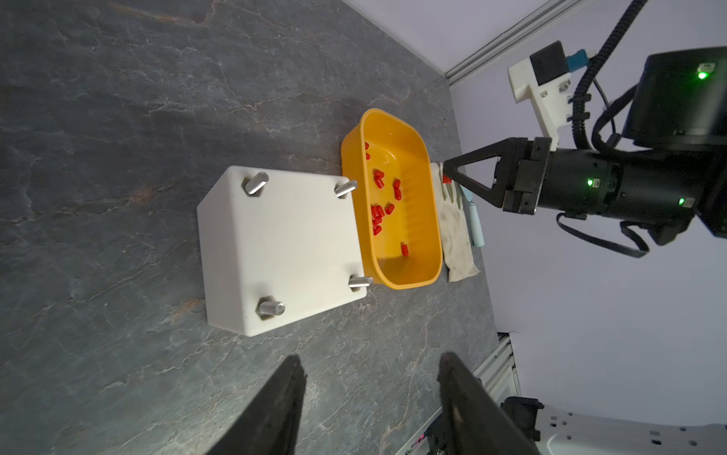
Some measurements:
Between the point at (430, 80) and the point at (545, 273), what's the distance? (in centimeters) Around 54.1 cm.
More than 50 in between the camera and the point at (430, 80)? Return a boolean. False
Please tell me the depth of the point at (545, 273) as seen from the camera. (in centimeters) Around 63.7 cm.
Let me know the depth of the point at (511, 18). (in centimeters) Somewhere near 63.3 cm.
